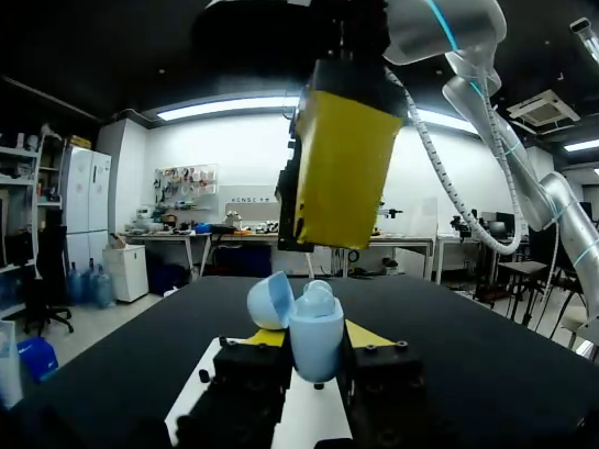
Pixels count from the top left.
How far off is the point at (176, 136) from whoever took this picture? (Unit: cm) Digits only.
318.9
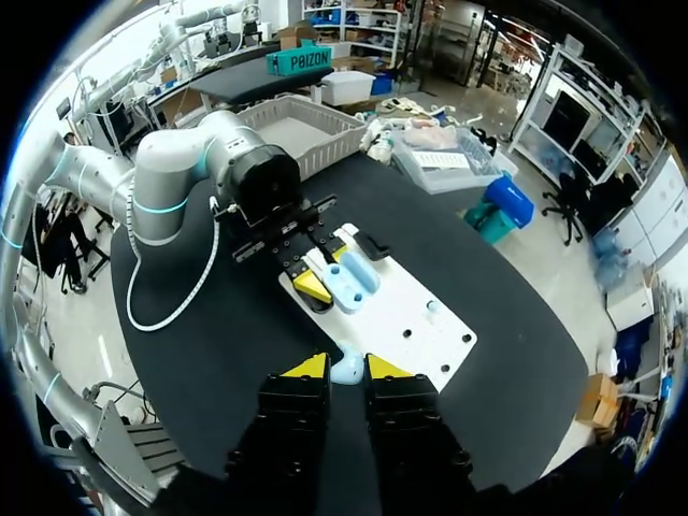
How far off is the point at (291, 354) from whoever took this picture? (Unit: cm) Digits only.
30.2
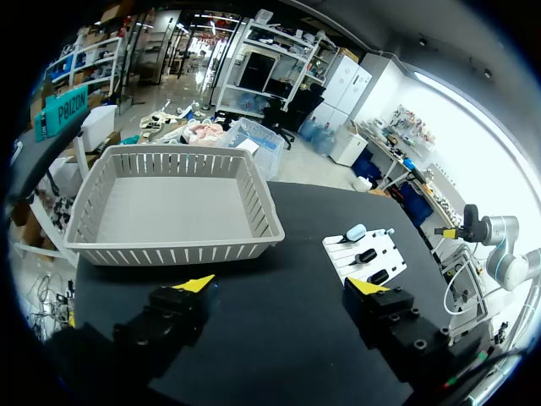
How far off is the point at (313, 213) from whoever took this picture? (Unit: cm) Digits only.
45.3
